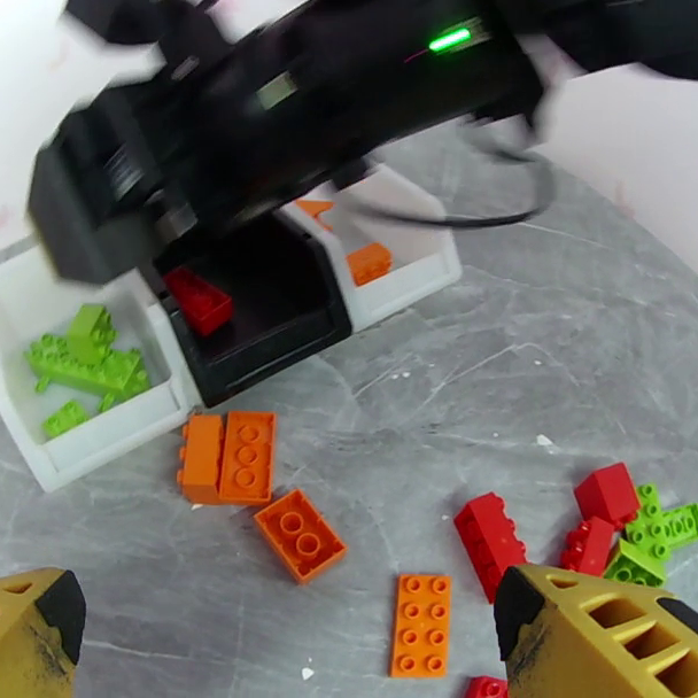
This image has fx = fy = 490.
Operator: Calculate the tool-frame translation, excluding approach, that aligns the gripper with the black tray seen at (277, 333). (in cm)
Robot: 1.1 cm to the left and 4.8 cm down
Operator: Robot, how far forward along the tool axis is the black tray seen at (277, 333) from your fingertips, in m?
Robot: 0.242 m
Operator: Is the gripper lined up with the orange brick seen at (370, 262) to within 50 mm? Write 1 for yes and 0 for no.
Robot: 0
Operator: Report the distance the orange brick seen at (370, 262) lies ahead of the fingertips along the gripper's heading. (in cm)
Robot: 32.4 cm
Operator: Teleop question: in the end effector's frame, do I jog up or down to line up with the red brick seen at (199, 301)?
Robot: down
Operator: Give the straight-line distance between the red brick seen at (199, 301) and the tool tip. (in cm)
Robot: 30.8 cm
